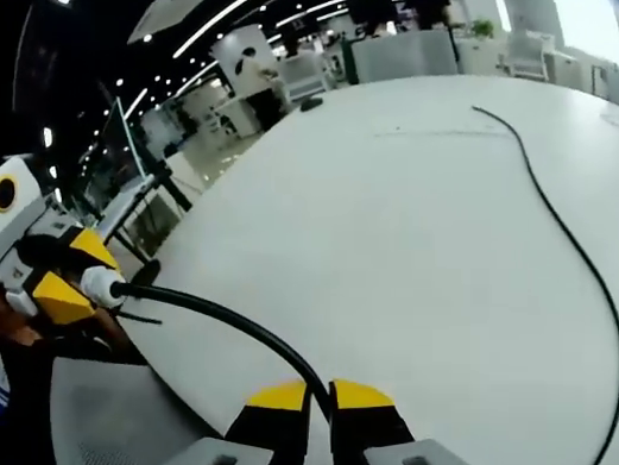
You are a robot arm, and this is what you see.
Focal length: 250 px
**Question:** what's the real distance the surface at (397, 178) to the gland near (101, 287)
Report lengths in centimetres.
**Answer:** 38.1 cm.

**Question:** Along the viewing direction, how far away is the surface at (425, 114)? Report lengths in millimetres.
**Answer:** 513 mm.

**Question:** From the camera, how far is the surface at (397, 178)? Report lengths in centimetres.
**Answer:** 36.7 cm.

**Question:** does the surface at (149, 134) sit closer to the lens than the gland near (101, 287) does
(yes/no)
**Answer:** No.

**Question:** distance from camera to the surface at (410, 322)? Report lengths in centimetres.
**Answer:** 20.5 cm.

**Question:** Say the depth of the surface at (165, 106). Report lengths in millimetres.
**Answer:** 4596 mm.

